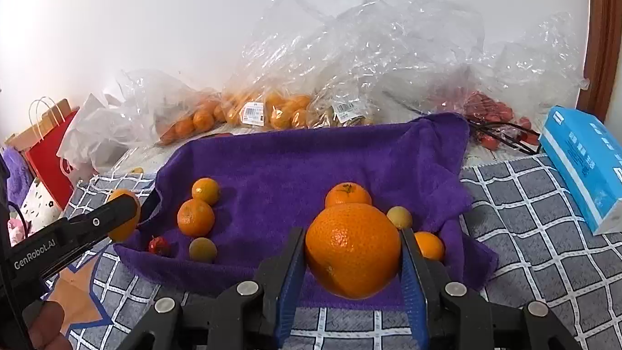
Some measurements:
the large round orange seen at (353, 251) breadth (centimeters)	3.6
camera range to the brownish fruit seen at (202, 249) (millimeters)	224
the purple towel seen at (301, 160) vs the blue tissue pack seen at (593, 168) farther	purple towel
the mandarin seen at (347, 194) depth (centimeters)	24.4
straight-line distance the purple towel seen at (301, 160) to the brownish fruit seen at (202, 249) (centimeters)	17.1
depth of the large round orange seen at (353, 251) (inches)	3.8
